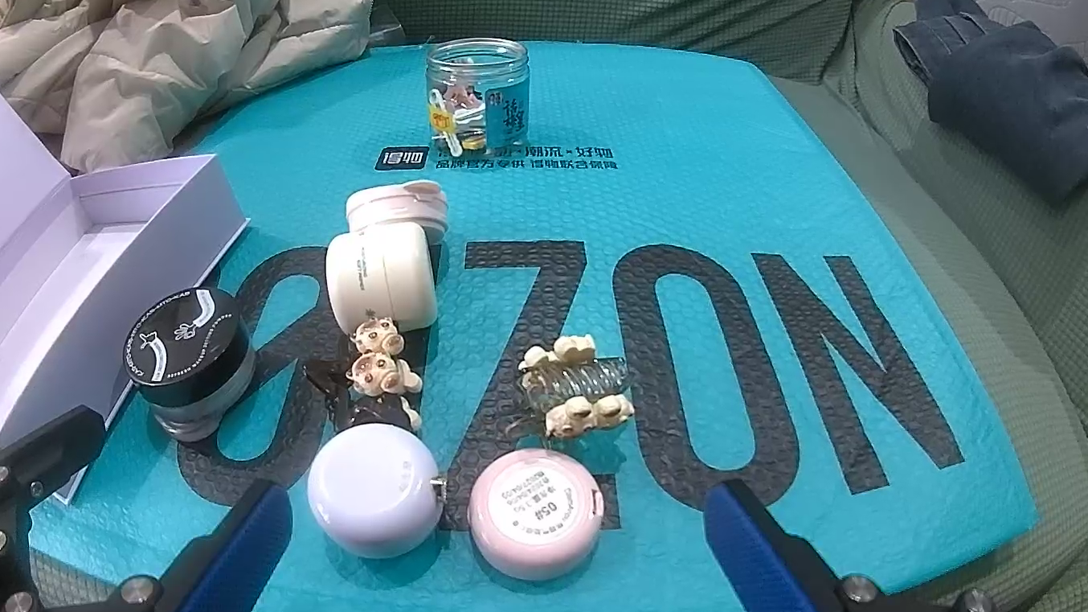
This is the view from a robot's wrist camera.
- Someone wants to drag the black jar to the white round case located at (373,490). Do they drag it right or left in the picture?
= right
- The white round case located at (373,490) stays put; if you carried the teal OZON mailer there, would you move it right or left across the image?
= left
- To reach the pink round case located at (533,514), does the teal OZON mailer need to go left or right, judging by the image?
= left
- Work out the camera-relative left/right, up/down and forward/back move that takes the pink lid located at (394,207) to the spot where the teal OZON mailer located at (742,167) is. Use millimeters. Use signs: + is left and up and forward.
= [-252, 72, 110]
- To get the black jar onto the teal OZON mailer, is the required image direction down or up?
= up
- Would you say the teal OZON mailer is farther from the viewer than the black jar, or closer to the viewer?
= farther
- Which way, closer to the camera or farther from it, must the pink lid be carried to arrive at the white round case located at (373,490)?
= closer
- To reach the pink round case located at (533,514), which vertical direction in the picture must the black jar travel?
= down
